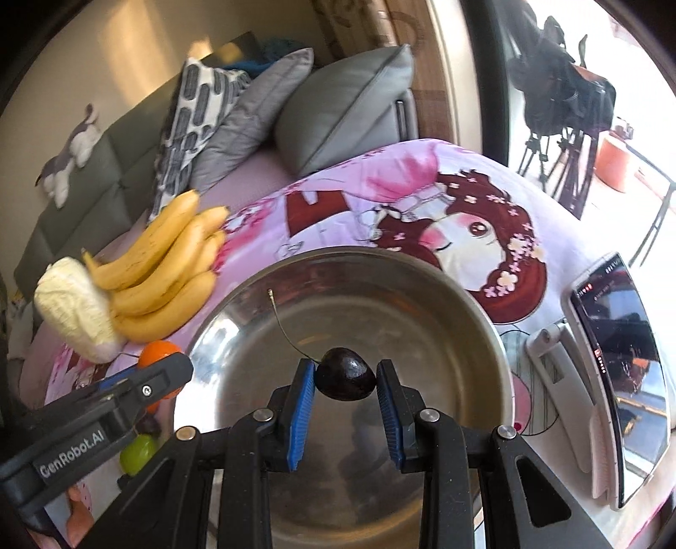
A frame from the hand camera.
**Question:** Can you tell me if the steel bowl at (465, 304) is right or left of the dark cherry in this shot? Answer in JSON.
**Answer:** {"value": "right"}

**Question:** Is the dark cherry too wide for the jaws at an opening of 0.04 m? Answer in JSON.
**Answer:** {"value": false}

